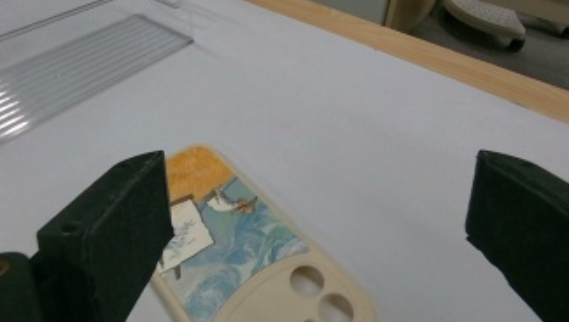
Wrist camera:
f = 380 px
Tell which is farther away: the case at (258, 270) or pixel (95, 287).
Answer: The case at (258, 270), it's more distant.
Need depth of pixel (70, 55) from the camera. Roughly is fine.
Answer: About 350 mm from the camera.
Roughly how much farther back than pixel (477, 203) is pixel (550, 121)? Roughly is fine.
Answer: Looks like 229 mm.
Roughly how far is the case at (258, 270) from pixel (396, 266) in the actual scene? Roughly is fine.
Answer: Close to 82 mm.
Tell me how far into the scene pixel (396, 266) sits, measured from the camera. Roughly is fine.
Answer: 225 mm from the camera.
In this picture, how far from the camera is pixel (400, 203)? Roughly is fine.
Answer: That's 257 mm.
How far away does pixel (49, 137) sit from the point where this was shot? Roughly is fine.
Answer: I'd estimate 286 mm.
